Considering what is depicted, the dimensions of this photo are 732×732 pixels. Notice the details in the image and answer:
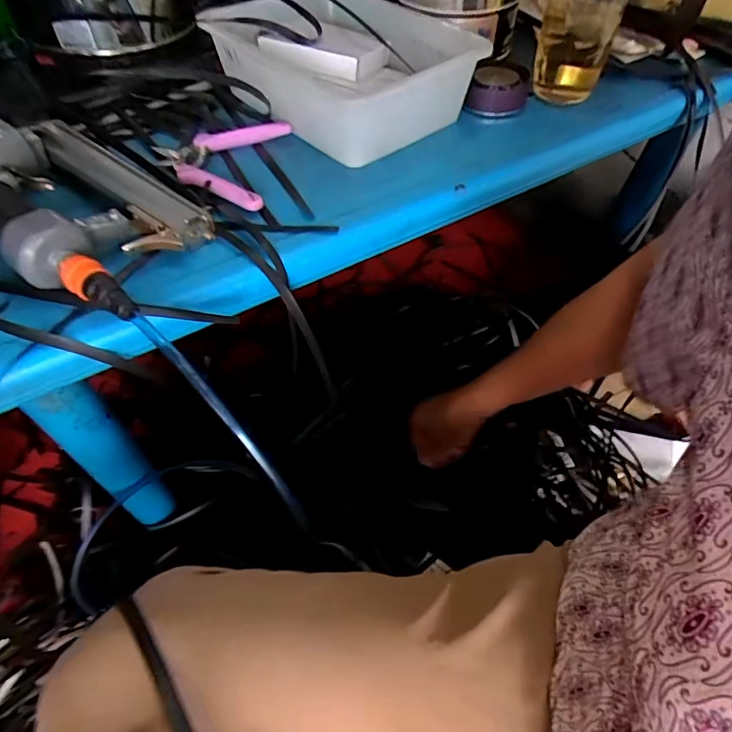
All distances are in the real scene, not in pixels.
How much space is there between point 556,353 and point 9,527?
2.744 feet

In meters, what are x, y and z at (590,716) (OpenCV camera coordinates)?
(0.118, 0.184, 0.260)

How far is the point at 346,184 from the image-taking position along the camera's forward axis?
1.570ft

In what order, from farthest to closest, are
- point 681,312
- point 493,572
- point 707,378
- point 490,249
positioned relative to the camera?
point 490,249 → point 493,572 → point 681,312 → point 707,378

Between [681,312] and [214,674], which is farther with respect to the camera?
[214,674]

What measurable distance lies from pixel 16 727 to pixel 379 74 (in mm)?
911

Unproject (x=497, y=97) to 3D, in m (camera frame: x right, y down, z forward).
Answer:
(0.146, -0.298, 0.548)

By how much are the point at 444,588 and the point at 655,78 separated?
66.1 centimetres

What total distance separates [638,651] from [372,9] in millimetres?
665

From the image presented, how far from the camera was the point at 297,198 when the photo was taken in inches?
18.29

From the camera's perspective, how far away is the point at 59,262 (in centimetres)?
36.4

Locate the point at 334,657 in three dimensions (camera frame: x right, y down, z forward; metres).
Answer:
(-0.019, 0.173, 0.293)

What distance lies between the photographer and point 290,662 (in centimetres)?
28.9

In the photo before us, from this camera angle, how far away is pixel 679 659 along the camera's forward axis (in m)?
0.174

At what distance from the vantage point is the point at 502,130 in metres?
0.556

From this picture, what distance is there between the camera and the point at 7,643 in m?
0.671

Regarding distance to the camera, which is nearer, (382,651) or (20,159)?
(382,651)

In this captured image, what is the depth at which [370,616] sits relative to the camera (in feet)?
1.041

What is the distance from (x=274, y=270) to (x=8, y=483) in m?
0.711

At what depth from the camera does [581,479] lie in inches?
30.21

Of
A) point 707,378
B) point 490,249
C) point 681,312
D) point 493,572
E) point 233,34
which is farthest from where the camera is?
point 490,249

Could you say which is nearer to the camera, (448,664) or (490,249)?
(448,664)

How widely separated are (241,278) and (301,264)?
5.3cm
